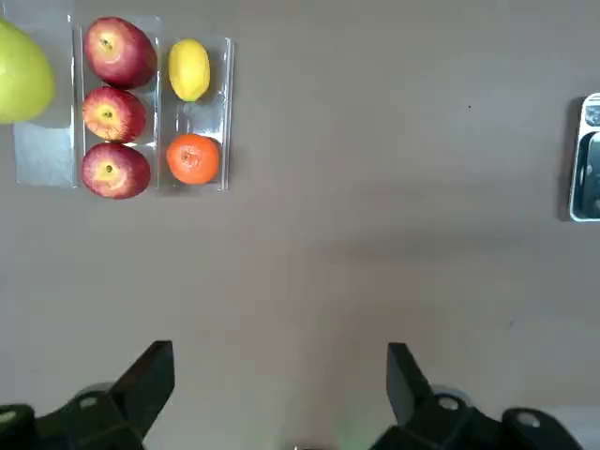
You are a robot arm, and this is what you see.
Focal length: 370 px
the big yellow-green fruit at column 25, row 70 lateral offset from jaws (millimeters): left 293
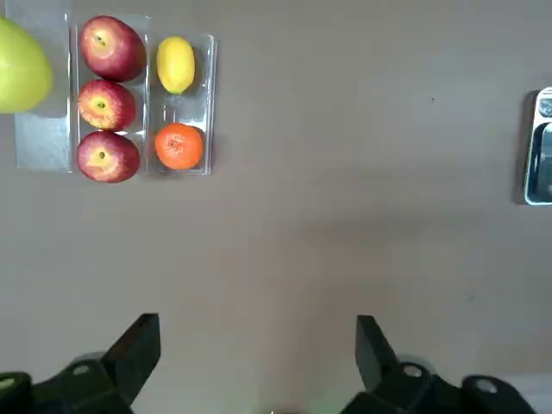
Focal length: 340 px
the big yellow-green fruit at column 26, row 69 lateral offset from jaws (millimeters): left 291
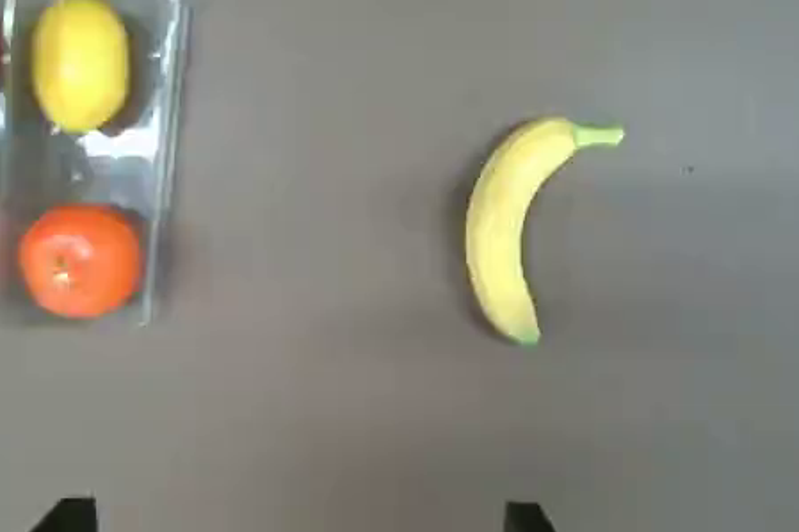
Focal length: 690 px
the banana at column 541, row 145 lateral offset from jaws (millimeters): right 142
